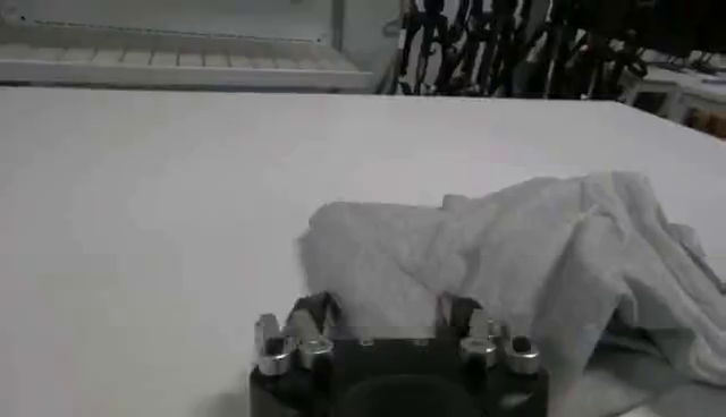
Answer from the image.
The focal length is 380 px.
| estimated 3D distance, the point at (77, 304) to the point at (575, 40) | 66.4in |
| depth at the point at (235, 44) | 43.7in |
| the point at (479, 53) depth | 50.0in |
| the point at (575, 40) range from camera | 55.2in |
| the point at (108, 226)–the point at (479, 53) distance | 50.3in |
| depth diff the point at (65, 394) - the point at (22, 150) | -6.9in |
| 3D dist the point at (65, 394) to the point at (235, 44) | 44.5in |
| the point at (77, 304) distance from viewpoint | 8.5in |
